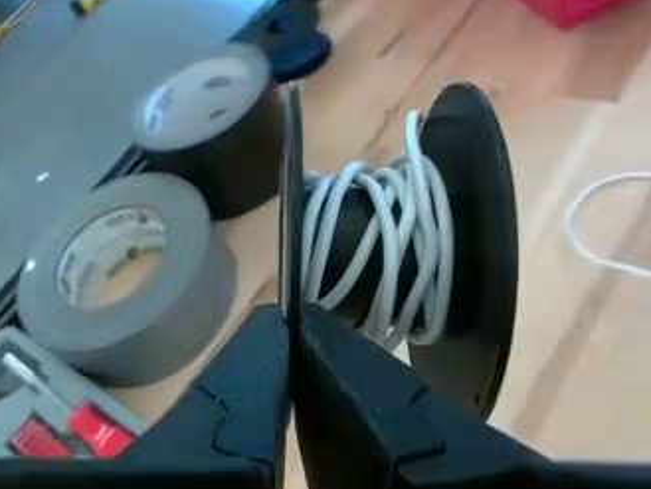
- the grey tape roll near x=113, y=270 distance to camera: 44 cm
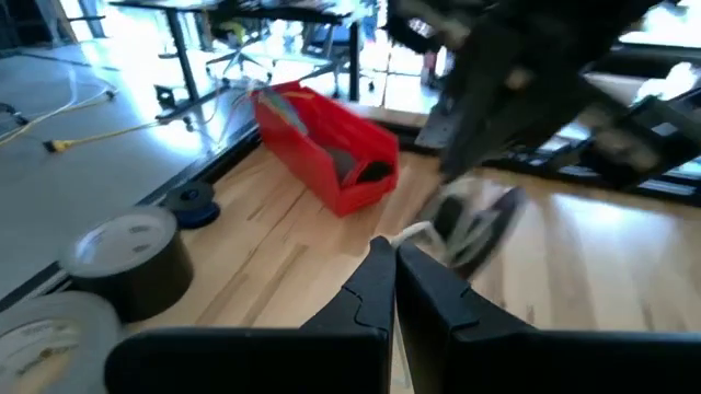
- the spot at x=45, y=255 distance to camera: 149 cm
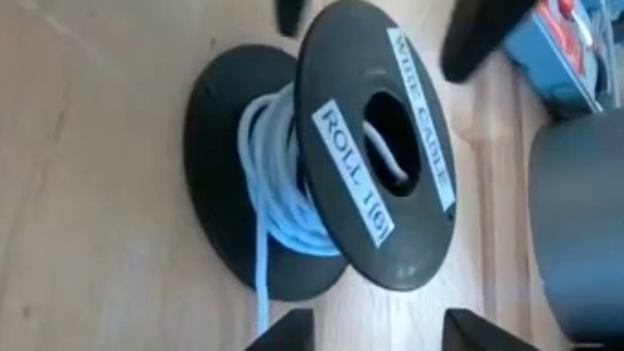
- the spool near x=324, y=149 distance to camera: 12 cm
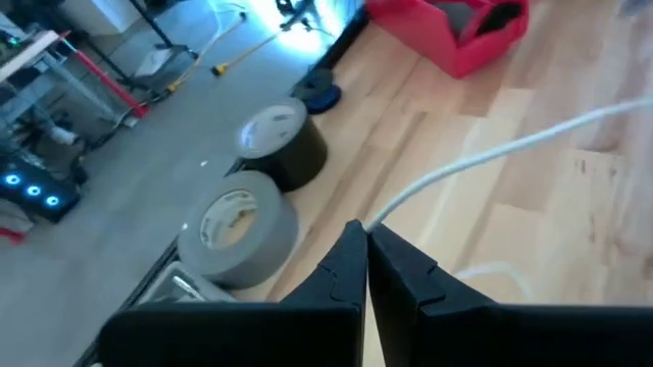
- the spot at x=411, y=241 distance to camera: 33 cm
